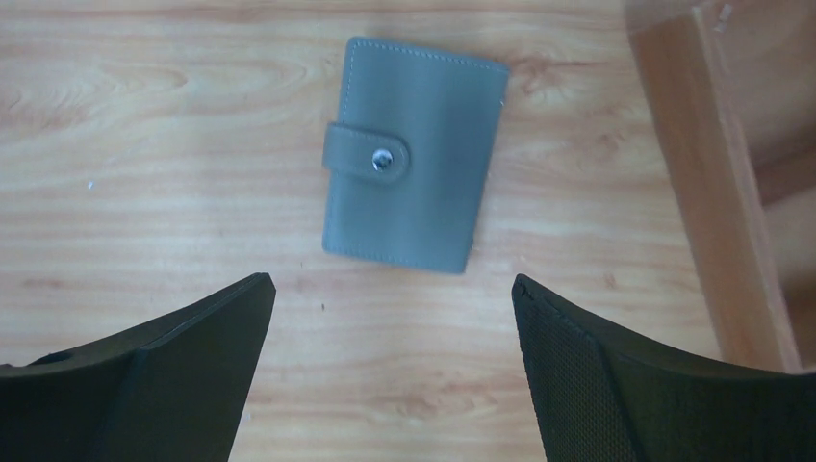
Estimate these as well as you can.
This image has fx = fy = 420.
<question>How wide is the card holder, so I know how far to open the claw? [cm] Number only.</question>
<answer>7.9</answer>
